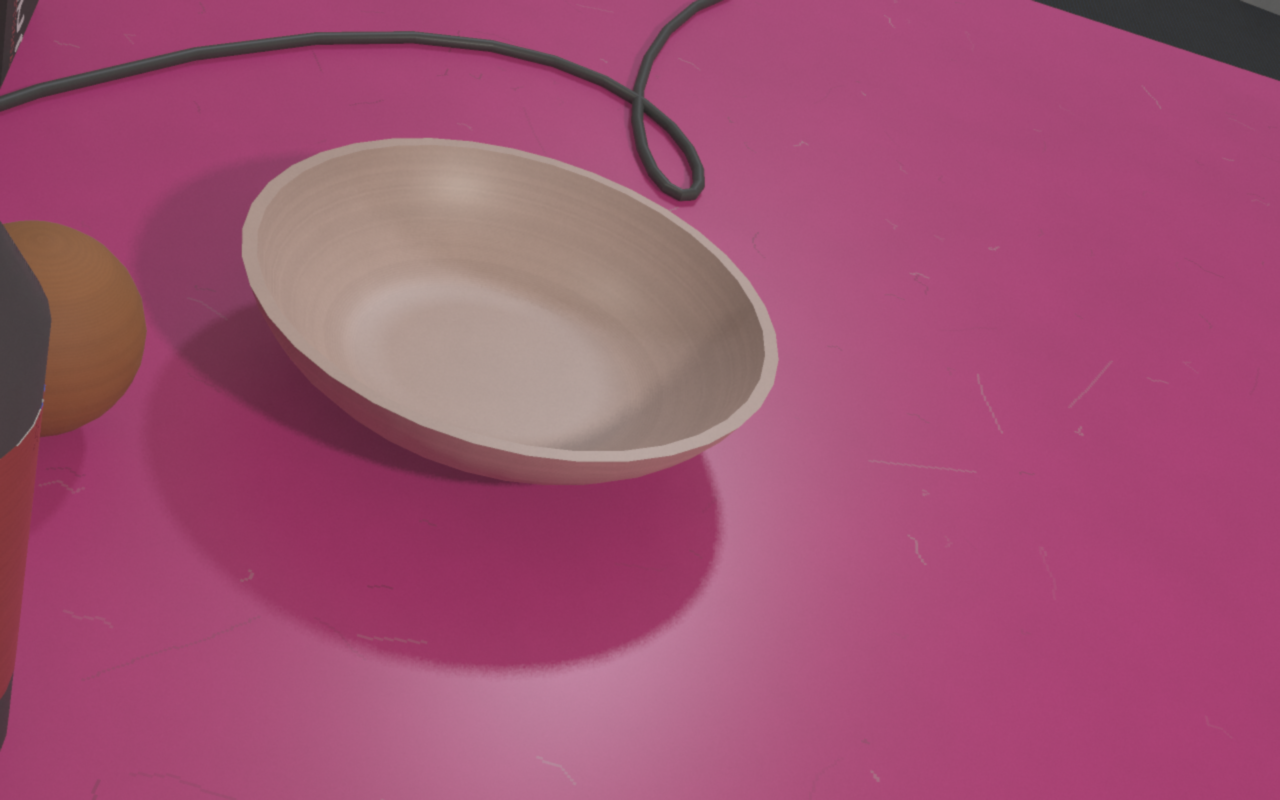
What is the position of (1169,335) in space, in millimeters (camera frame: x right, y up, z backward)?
(151, 18, -489)

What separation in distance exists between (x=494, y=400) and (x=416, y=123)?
12.4 cm

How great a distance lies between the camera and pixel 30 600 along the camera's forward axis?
0.292 m

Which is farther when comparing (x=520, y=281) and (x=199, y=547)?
(x=520, y=281)

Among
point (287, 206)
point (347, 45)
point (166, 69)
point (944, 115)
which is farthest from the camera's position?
point (944, 115)

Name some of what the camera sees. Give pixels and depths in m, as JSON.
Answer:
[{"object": "bowl", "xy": [506, 310], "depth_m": 0.395}]

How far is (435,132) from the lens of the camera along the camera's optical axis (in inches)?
18.14

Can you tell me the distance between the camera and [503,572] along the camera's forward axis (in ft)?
1.086

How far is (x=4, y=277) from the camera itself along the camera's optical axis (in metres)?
0.216

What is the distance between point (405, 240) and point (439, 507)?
8.1cm

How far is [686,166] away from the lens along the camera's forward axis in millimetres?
487

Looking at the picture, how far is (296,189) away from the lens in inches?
14.63

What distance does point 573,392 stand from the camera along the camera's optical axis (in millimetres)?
377

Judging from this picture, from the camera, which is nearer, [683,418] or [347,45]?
[683,418]

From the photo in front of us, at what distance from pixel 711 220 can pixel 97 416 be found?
197mm

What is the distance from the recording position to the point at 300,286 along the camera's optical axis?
366 mm

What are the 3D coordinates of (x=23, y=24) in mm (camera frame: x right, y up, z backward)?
(-156, 95, -434)
